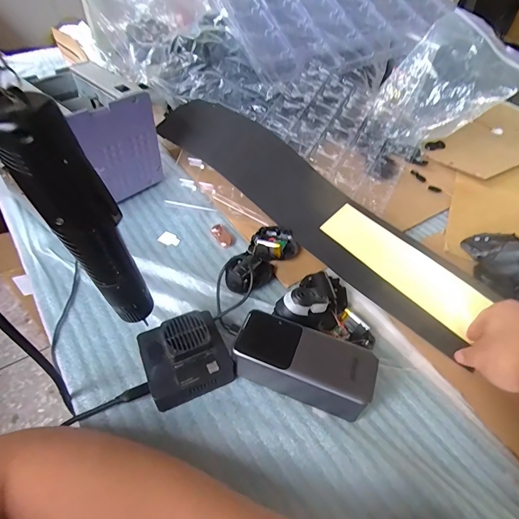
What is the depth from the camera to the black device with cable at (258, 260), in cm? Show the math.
Opposite edges: (229, 289), (290, 230)
Physical size parallel to the image plane ≈ 10.6 cm
Apparent size = √((290 − 229)² + (289 − 230)²) = 85 px
Focal length ≈ 350 px
Depth = focal length × physical size / apparent size = 350 × 10.6 / 85 = 43.6 cm
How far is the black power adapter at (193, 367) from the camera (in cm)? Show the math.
Opposite edges: (145, 374), (223, 341)
Physical size parallel to the image plane ≈ 8.3 cm
Apparent size = √((223 − 145)² + (374 − 341)²) = 85 px
Depth = focal length × physical size / apparent size = 350 × 8.3 / 85 = 34.2 cm
